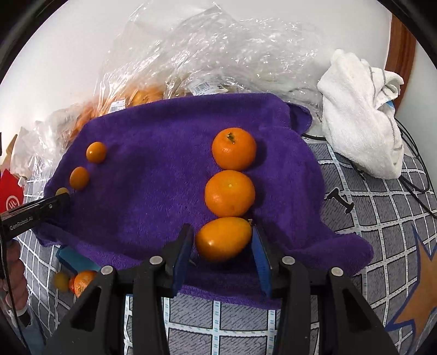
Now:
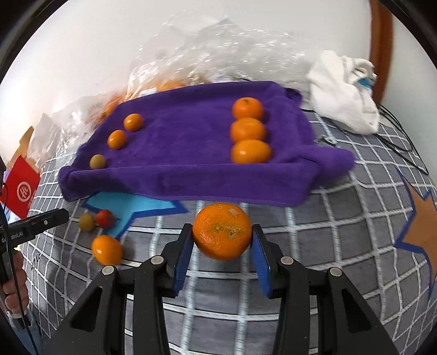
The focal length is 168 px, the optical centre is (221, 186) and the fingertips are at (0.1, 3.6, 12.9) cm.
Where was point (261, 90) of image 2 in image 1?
[256, 106]
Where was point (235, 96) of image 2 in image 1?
[219, 114]
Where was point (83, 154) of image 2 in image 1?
[48, 194]
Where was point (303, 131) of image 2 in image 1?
[314, 194]
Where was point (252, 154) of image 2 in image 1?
[229, 243]
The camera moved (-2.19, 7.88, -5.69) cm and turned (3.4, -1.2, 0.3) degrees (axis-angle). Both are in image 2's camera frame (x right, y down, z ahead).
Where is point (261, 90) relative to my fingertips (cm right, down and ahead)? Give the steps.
In image 1: (256, 106)
Lens distortion: too large to triangulate
Depth by eye ~ 25.2 cm
Right of the camera ~ 6.9 cm
Down from the camera ~ -16.6 cm
Offset = (right, down, depth) - fingertips = (6.9, -16.6, 25.2) - (0.1, 3.6, 12.9) = (6.8, -20.2, 12.3) cm
Between the fingers? no
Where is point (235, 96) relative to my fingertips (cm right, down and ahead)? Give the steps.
In image 1: (219, 114)
Lens distortion: too large to triangulate
Depth by eye ~ 26.9 cm
Right of the camera ~ 2.4 cm
Down from the camera ~ -16.0 cm
Offset = (right, down, depth) - fingertips = (2.4, -16.0, 26.9) - (0.1, 3.6, 12.9) = (2.3, -19.6, 14.0) cm
Between the fingers? no
